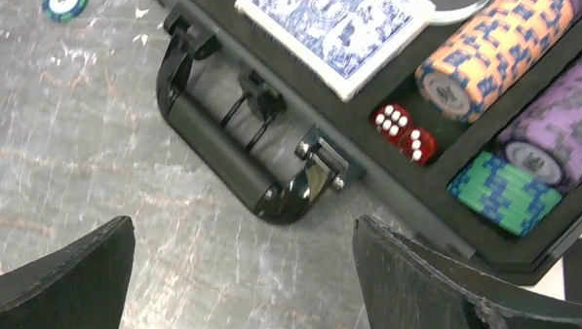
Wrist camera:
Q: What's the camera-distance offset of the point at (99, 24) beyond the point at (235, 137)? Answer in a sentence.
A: My estimate is 4.3 cm.
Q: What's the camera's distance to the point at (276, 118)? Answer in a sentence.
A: It's about 28.5 cm away.
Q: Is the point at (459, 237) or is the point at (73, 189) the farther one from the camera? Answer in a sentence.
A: That's the point at (73, 189).
